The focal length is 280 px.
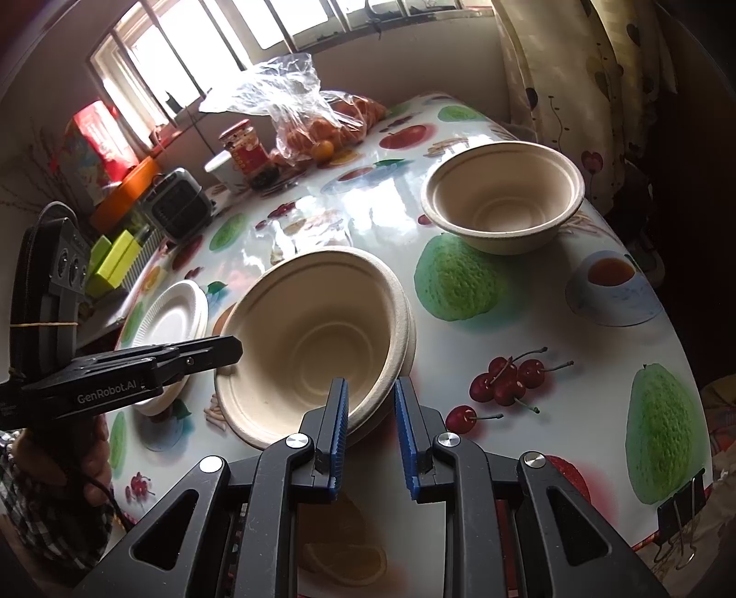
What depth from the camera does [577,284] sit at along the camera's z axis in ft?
0.532

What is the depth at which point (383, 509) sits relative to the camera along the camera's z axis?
0.139 meters

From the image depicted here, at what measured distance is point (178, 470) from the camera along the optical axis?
0.199 metres

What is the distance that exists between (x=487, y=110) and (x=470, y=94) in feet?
0.209

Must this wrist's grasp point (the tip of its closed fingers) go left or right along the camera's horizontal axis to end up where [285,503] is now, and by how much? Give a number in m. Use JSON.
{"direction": "left", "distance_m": 0.021}

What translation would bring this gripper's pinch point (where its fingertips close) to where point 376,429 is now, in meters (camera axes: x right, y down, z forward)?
(0.005, 0.037, 0.040)

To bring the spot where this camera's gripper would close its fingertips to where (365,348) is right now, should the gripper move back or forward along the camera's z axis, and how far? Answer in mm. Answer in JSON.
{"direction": "forward", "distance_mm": 59}

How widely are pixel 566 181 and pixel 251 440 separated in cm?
27.5

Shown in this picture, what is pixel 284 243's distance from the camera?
0.325 meters

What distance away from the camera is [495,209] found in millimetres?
224

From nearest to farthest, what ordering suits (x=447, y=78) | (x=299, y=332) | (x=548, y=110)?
(x=299, y=332) → (x=548, y=110) → (x=447, y=78)

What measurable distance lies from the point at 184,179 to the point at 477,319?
0.549m

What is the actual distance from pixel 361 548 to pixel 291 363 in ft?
0.457

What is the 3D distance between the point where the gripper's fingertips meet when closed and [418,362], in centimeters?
6.7

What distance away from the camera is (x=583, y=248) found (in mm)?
173

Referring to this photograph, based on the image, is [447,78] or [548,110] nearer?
[548,110]

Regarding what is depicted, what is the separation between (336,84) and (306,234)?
49.1cm

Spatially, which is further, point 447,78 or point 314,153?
point 447,78

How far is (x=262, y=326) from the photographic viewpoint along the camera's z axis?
19.9 cm

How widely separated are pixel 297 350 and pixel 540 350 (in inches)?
6.70

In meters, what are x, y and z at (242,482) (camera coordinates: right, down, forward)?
(-0.035, 0.048, 0.064)

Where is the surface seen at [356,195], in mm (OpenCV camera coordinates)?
(-13, -146, 331)

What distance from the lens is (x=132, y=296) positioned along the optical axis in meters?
0.517

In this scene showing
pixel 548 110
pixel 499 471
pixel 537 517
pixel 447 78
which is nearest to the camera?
pixel 537 517

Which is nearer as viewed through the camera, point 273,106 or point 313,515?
point 313,515

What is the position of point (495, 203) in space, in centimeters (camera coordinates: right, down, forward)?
(11.7, -10.1, 22.8)

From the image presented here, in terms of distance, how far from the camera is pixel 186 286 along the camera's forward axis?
1.011 ft
